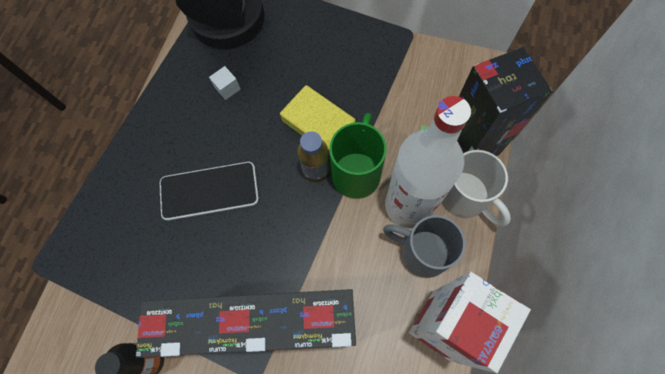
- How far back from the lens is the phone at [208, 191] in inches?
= 27.0
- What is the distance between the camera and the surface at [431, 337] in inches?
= 19.3
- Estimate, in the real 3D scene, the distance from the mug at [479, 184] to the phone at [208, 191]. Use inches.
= 16.8
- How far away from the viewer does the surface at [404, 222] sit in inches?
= 25.4
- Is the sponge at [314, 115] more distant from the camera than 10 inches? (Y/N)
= Y
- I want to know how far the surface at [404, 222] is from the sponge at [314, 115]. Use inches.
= 8.7
